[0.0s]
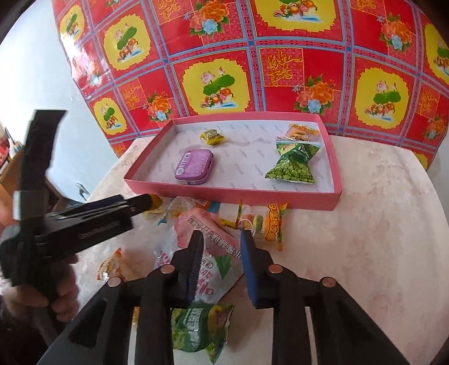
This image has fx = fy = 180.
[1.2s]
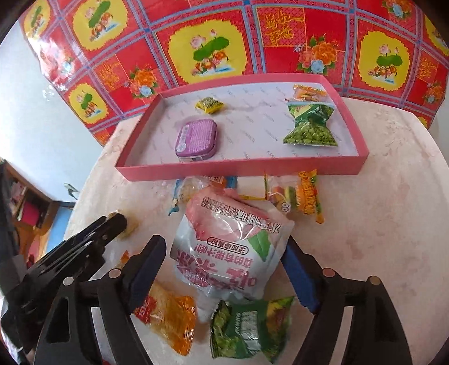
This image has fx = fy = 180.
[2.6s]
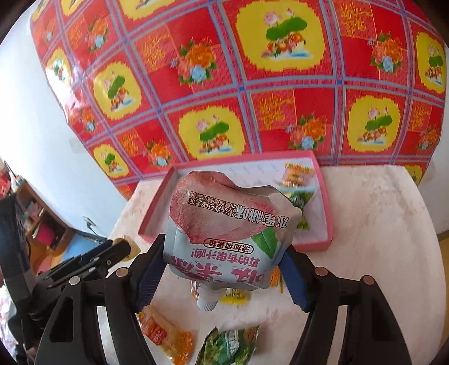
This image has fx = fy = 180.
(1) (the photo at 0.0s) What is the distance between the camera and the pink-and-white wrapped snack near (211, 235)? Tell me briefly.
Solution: I'd say 14.2 centimetres.
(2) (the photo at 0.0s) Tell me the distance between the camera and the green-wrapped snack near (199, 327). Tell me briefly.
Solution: Looks like 8.9 centimetres.
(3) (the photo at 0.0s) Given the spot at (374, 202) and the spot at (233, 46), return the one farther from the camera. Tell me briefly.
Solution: The spot at (233, 46) is further.
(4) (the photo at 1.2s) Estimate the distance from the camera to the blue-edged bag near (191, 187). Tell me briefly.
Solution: 16.3 centimetres.
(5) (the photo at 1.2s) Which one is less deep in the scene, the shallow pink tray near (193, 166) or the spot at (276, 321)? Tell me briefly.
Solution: It's the spot at (276, 321).
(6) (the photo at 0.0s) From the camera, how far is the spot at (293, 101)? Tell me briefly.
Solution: That's 25.4 centimetres.
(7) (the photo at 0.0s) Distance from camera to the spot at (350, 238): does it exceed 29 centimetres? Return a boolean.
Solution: False
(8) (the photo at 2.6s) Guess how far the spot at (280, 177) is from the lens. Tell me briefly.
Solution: 29.9 centimetres from the camera.
